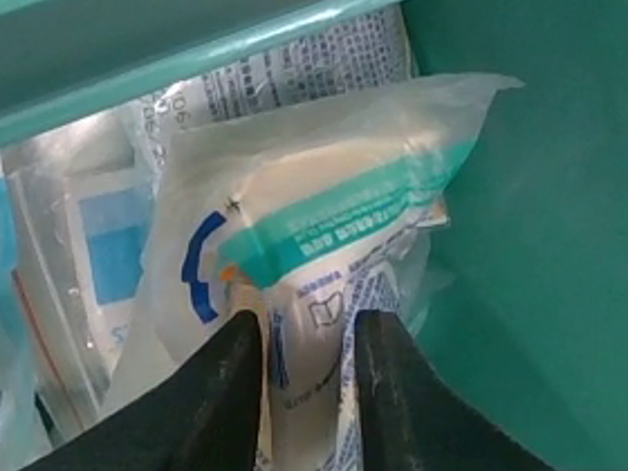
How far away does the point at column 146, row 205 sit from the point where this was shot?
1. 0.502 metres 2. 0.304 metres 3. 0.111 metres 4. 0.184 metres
4.
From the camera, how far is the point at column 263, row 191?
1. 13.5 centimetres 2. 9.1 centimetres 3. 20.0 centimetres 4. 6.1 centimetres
1.
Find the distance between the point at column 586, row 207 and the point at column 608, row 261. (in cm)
1.1 centimetres
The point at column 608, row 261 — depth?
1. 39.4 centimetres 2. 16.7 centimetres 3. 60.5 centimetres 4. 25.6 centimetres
2.
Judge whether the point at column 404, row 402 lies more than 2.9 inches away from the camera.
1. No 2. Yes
2.
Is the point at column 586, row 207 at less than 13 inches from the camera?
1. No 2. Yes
2.
